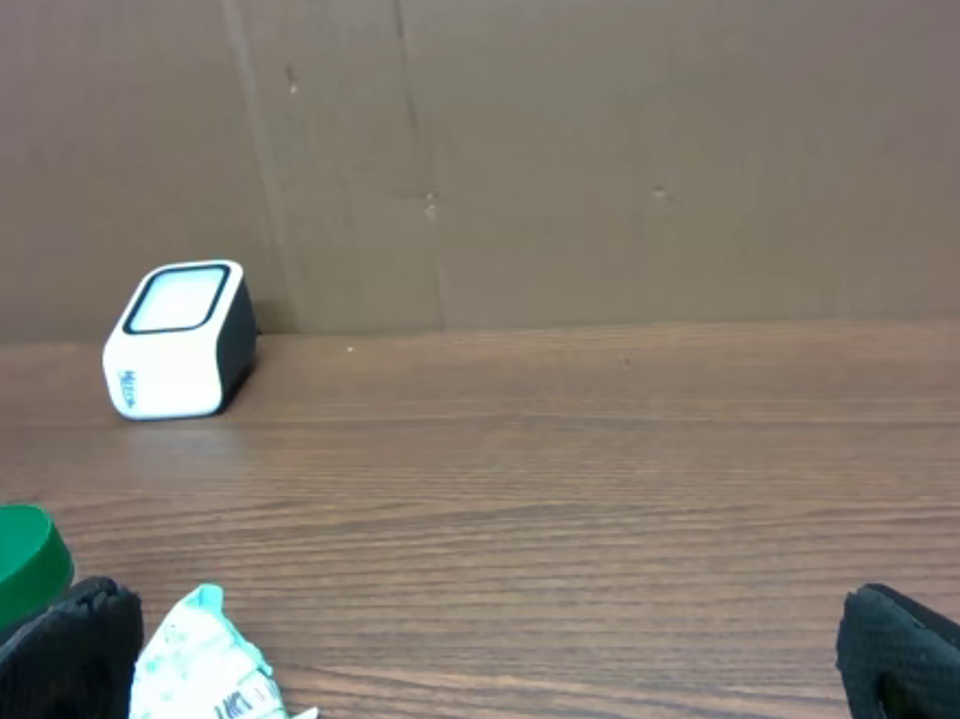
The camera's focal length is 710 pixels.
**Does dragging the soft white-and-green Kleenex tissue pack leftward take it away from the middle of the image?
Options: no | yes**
yes

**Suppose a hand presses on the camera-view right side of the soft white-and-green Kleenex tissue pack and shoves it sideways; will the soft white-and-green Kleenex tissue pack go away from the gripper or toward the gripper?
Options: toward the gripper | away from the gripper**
away from the gripper

